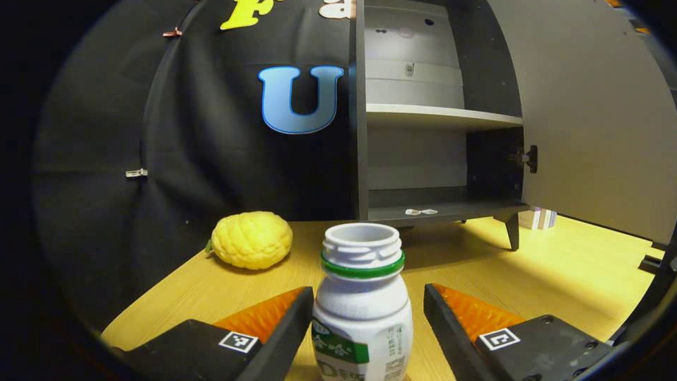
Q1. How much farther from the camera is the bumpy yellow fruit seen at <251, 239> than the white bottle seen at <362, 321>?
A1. It's 30.1 cm farther away.

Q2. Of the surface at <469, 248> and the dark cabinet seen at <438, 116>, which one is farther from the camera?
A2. The surface at <469, 248> sits farther back.

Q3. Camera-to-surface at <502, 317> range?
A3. Maybe 7.8 cm.

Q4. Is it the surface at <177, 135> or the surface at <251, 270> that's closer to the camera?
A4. Going with the surface at <251, 270>.

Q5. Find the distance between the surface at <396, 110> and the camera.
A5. It's about 31.1 cm away.

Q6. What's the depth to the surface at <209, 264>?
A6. Its depth is about 42.1 cm.

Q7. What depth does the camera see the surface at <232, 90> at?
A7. Roughly 68.0 cm.

